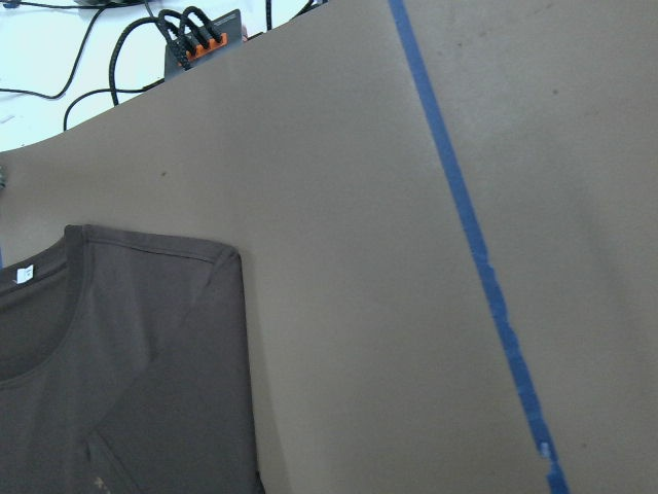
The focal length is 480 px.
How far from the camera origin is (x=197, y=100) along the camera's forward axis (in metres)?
0.391

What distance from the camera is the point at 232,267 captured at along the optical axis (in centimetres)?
35.5

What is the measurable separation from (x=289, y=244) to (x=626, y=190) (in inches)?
8.65

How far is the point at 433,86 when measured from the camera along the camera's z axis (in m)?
0.332

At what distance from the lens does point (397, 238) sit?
324 millimetres

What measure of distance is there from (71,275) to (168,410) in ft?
0.477

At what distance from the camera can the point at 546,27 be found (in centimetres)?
31.5

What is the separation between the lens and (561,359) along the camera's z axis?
0.928 ft

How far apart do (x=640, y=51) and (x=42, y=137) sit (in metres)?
0.608

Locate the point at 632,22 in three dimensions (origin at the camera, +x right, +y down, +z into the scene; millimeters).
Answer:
(191, -141, 299)

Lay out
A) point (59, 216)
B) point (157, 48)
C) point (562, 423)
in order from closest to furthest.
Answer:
1. point (562, 423)
2. point (59, 216)
3. point (157, 48)

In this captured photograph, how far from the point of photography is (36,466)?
38.5cm

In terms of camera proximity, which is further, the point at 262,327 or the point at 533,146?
the point at 262,327

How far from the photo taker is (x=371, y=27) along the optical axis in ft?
1.157

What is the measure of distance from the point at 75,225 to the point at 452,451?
1.131 feet

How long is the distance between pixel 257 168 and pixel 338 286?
112 mm

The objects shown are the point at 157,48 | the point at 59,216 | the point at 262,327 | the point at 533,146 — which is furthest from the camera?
the point at 157,48

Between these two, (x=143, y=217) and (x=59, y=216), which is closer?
(x=143, y=217)

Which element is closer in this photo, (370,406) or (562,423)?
(562,423)

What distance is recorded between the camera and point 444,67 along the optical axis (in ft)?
1.087

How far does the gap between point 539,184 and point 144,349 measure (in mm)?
310

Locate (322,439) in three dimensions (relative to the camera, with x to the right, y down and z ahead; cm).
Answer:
(-0.5, 13.1, 31.9)

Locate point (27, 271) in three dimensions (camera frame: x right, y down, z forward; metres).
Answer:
(-0.266, 0.023, 0.417)
